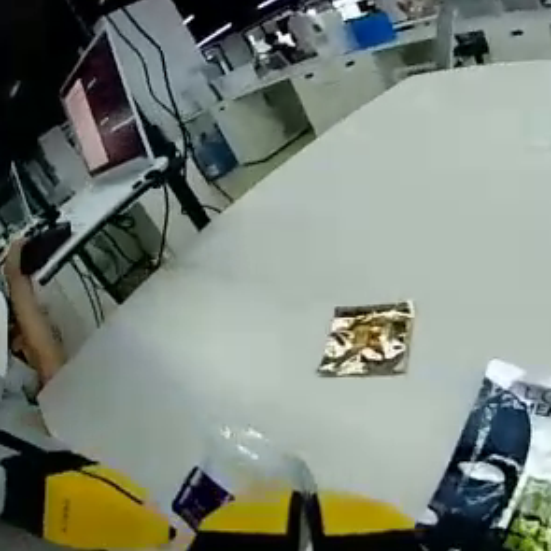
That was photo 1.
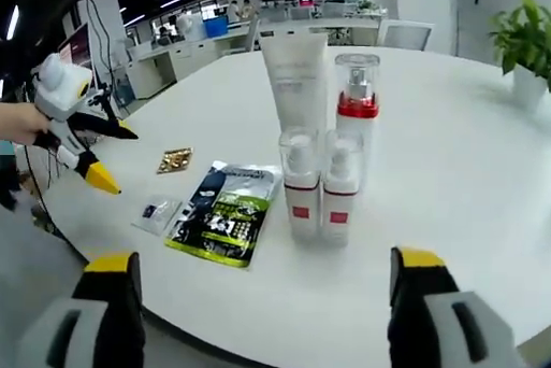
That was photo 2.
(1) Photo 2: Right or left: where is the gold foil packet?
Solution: left
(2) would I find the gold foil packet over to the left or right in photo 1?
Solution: right
